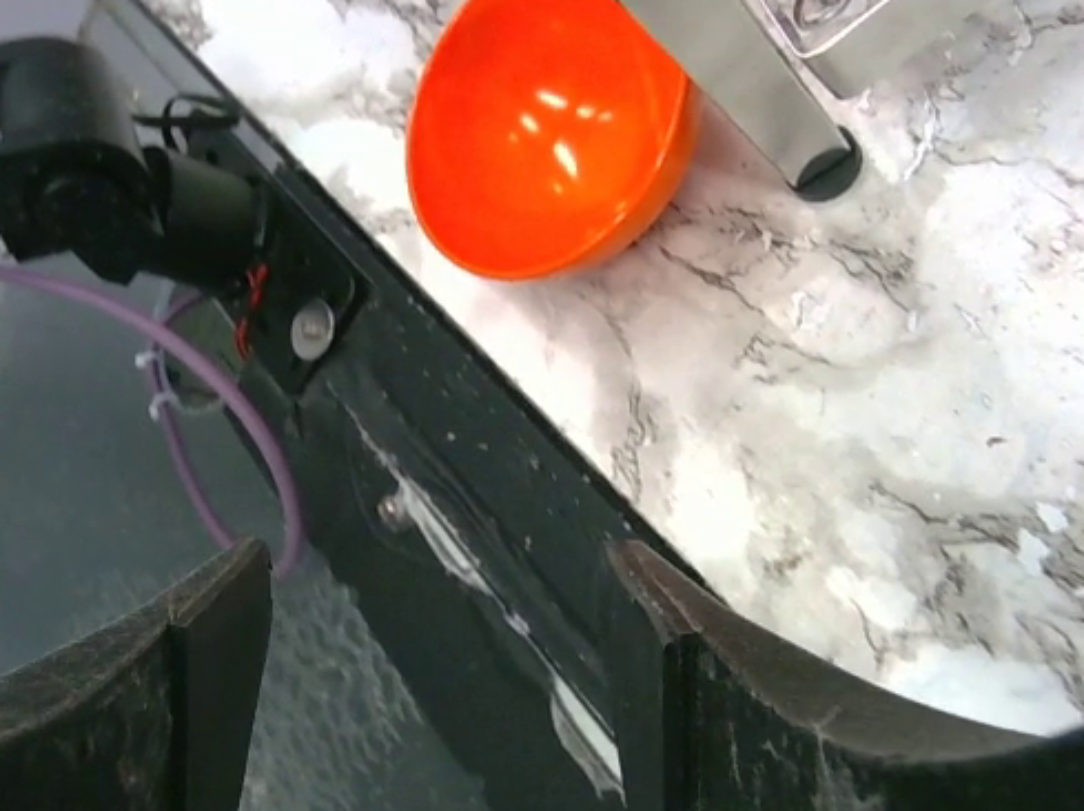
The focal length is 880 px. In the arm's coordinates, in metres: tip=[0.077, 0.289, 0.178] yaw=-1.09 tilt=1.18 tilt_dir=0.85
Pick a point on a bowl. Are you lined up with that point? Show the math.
Bowl: pixel (555, 122)
Going straight down, the gripper lands at: (795, 568)
Error right in the image ≈ -0.062 m
Error up in the image ≈ 0.159 m
Image right, in the arm's axes = (cos(yaw), sin(yaw)) = (cos(-1.09), sin(-1.09)) = (0.462, -0.887)
Image up, in the arm's axes = (-sin(yaw), cos(yaw)) = (0.887, 0.462)
Move = error right × image right + error up × image up = -0.062 × (0.462, -0.887) + 0.159 × (0.887, 0.462) = (0.112, 0.128) m
Target = tip + move = (0.077, 0.289) + (0.112, 0.128) = (0.189, 0.417) m
Distance to move = √(0.112² + 0.128²) = 0.170 m
Lined up (within 0.02 m)? 0.170 ≥ 0.02, so no
